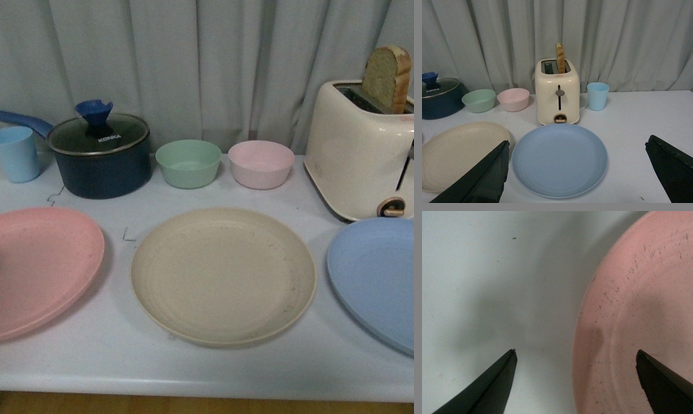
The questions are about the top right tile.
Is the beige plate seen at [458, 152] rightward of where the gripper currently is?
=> Nope
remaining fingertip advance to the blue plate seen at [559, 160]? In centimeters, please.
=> 20.9 cm
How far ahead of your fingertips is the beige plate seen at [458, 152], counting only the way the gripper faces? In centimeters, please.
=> 24.0 cm
